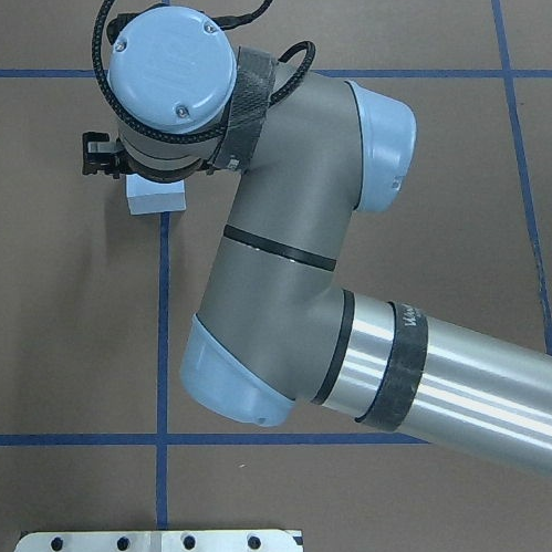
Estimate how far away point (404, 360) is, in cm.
45.9
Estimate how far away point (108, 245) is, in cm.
82.7
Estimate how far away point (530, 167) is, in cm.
85.9
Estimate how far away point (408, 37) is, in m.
0.926
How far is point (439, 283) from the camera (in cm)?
81.8
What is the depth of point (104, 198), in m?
0.847
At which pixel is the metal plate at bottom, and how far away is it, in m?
(30, 547), 0.709 m
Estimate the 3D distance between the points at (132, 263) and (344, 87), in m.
0.401
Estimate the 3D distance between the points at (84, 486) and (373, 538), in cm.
27.7
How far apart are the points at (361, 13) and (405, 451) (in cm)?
49.5
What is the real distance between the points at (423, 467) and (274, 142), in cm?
45.3
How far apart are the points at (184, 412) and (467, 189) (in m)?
0.391
